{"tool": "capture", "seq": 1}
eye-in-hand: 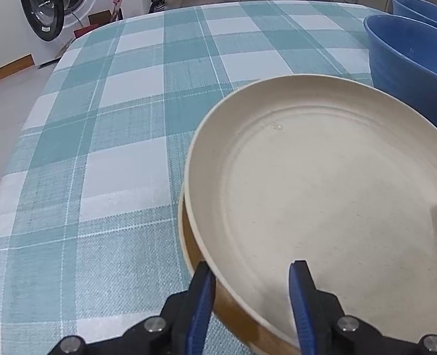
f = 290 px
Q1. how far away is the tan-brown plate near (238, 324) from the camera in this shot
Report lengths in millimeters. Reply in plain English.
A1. The tan-brown plate near (238, 324) sits about 118 millimeters away.

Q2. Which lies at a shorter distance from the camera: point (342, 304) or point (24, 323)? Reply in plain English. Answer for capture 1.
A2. Going with point (342, 304).

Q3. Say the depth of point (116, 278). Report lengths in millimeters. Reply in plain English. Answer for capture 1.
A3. Its depth is about 175 millimeters.

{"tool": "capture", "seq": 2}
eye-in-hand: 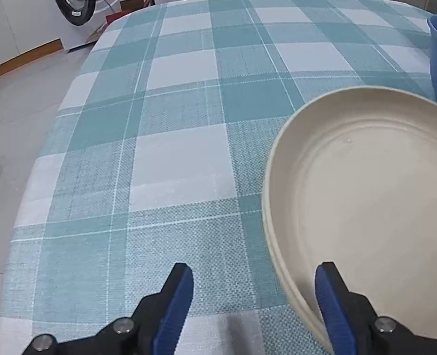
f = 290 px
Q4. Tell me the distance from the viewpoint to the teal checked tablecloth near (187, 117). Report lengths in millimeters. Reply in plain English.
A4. It's about 253 millimeters away.

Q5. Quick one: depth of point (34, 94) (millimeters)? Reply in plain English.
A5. Depth: 1301 millimeters.

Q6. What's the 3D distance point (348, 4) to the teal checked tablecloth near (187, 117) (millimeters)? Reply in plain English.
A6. It comes to 428 millimeters.

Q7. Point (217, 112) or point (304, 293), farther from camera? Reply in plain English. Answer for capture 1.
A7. I'd go with point (217, 112).

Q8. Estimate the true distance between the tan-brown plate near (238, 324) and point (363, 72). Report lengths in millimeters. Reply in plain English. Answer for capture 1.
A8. Just about 340 millimeters.

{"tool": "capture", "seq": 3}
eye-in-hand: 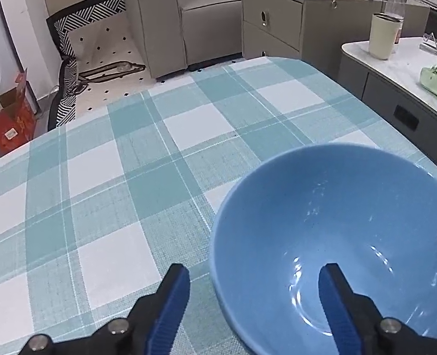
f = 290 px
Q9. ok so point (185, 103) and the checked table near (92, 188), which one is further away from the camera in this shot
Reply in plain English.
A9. Point (185, 103) is the farther one.

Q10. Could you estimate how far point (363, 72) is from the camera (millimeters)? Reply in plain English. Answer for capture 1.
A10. 323 millimeters or so.

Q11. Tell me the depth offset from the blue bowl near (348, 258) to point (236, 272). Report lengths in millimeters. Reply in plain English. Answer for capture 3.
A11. -42 millimeters.

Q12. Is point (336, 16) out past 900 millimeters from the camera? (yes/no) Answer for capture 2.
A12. no

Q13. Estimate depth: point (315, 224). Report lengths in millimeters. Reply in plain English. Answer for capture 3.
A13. Estimated at 213 millimeters.

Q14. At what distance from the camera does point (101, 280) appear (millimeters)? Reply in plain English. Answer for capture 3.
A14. It's 251 millimeters away.

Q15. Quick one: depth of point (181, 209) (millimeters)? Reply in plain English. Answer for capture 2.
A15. Roughly 192 millimeters.

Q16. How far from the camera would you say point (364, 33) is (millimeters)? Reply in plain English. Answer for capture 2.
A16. It's 351 millimeters away.

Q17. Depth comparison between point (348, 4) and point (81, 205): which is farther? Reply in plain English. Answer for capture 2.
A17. Point (348, 4), by depth.

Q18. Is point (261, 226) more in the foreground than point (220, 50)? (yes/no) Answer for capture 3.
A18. yes

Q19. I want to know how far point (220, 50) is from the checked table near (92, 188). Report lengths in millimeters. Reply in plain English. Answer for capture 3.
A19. Estimated: 1263 millimeters.

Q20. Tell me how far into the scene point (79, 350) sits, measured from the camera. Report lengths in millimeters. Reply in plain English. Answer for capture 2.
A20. Depth: 67 millimeters.

